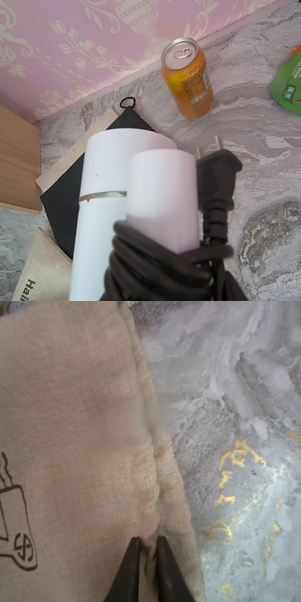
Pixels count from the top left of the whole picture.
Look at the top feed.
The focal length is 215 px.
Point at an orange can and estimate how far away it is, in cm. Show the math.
Location: (188, 81)
Edge pixels: (166, 83), (208, 74)
Size in pixels = √((208 − 166)² + (83 − 74)²) = 43 px
Physical size ≈ 6.0 cm
Distance from the camera = focal length × physical size / size in pixels = 215 × 6.0 / 43 = 30.0 cm
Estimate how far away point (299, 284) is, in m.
0.26
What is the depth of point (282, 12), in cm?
40.8
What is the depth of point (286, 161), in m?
0.31
